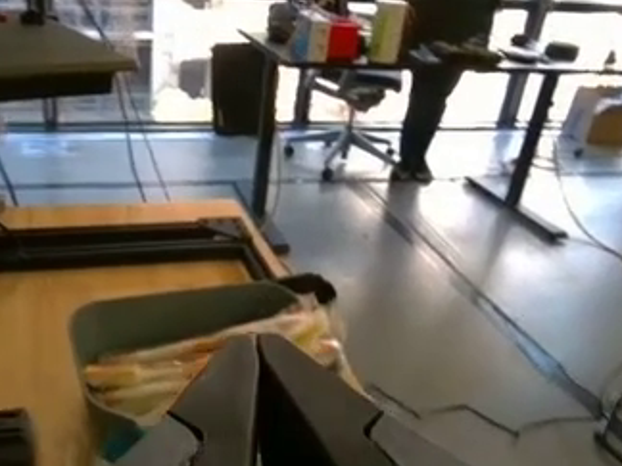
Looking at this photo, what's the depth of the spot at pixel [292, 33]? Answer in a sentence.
The spot at pixel [292, 33] is at a depth of 2.42 meters.
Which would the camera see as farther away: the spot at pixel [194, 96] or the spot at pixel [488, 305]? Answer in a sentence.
Of the spot at pixel [194, 96] and the spot at pixel [488, 305], the camera is farther from the spot at pixel [194, 96].
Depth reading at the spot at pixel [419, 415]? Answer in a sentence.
From where the picture was taken, the spot at pixel [419, 415] is about 1.87 meters away.
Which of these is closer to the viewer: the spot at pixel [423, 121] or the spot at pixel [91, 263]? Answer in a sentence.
When the spot at pixel [423, 121] and the spot at pixel [91, 263] are compared by distance to the camera, the closer is the spot at pixel [91, 263].
